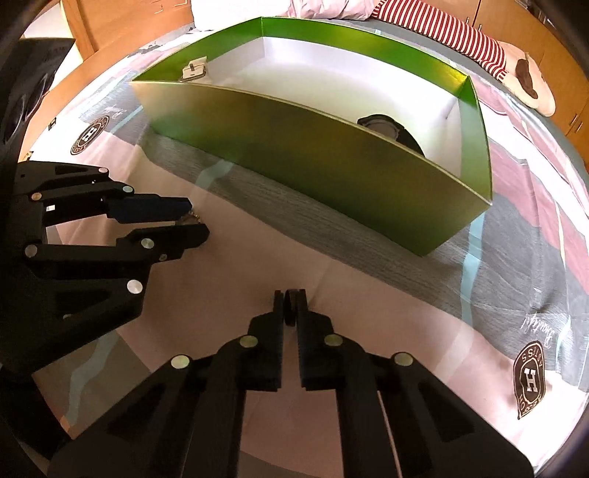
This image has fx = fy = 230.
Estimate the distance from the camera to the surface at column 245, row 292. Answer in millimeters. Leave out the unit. 129
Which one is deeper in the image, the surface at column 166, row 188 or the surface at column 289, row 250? surface at column 166, row 188
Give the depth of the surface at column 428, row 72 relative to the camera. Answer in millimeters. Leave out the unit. 164
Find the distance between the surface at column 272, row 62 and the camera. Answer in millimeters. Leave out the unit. 247
